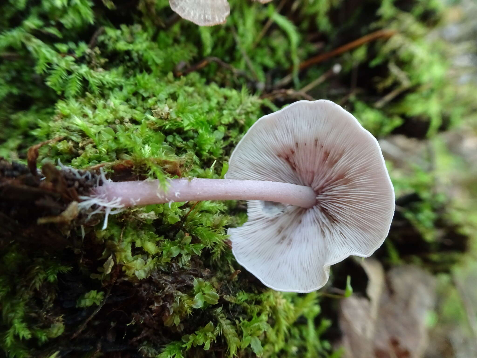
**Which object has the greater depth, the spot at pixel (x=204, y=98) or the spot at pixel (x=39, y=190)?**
the spot at pixel (x=204, y=98)

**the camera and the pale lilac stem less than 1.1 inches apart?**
no

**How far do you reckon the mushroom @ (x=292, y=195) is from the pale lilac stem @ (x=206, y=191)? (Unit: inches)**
approx. 0.8 inches

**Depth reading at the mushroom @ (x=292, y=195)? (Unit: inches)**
approx. 3.0 inches

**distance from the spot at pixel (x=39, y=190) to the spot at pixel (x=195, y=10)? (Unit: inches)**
approx. 1.9 inches

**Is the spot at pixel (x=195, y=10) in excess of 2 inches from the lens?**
yes

